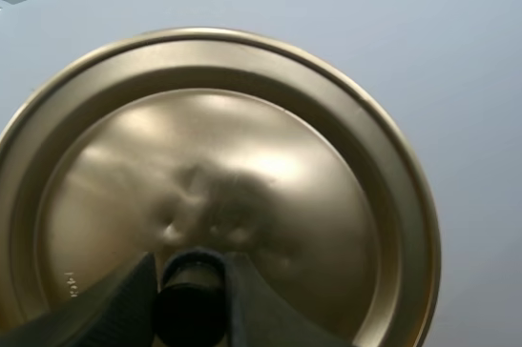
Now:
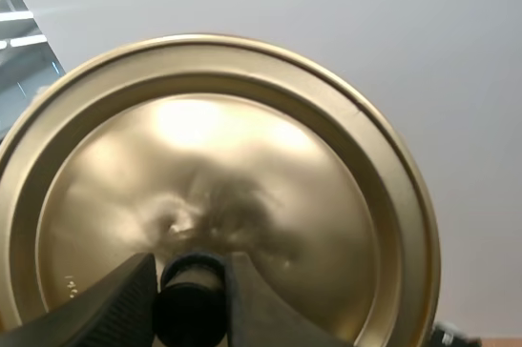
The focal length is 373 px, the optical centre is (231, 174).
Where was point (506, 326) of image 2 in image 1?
out of view
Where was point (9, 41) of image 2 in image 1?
out of view
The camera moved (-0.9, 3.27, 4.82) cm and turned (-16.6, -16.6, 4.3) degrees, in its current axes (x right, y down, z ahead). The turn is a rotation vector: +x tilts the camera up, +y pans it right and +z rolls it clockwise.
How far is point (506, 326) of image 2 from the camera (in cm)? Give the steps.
In image 1: out of view, so can't triangulate
Depth by eye: about 54.1 cm
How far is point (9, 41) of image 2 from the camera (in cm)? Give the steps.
In image 1: out of view, so can't triangulate
Depth by eye: about 317.6 cm
